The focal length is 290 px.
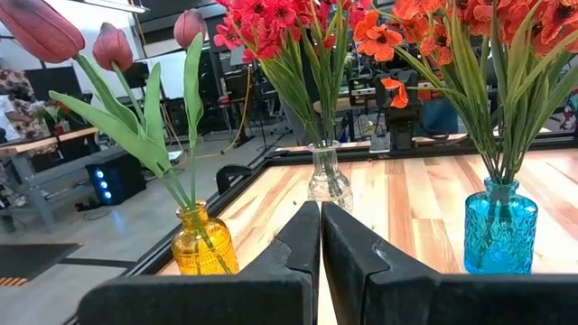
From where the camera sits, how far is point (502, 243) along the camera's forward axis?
0.973 feet

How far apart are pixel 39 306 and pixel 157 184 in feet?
6.47

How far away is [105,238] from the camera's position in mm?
2471

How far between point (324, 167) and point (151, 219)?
265.4cm

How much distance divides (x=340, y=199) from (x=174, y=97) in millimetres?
5419

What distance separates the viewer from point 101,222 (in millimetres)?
2811

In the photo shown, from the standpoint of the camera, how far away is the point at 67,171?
9.564ft

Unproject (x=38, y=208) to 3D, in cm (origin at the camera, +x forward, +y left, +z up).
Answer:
(273.5, 239.8, -40.4)

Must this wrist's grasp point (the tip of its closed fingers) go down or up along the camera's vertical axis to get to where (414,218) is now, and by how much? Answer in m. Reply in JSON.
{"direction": "down", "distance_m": 0.065}

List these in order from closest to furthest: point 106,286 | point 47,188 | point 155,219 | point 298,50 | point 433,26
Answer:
point 106,286
point 433,26
point 298,50
point 155,219
point 47,188

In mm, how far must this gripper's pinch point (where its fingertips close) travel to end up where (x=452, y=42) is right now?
225

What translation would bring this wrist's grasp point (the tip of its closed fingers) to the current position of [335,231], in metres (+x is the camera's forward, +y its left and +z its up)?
(-0.029, -0.002, 0.001)

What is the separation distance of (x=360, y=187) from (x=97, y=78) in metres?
0.49

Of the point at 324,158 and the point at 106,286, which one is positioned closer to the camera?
the point at 106,286

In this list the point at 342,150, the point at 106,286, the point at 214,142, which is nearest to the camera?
the point at 106,286

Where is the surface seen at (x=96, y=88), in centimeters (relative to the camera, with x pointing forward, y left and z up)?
(23.6, 15.9, 6.3)

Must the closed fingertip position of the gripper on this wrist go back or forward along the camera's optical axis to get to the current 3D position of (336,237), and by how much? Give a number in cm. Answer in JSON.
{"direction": "back", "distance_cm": 3.0}

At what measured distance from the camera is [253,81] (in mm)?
4395

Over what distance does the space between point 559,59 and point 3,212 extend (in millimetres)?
4116

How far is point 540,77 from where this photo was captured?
0.724 feet

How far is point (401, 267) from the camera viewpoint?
0.198ft

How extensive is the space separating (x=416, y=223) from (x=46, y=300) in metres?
2.32

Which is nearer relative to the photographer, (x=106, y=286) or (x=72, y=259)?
(x=106, y=286)

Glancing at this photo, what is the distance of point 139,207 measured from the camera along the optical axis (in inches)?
118.52

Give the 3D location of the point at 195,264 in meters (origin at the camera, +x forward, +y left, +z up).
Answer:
(0.307, 0.102, -0.104)

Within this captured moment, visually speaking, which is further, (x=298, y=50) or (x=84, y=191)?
(x=84, y=191)

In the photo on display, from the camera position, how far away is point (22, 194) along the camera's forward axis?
9.199ft
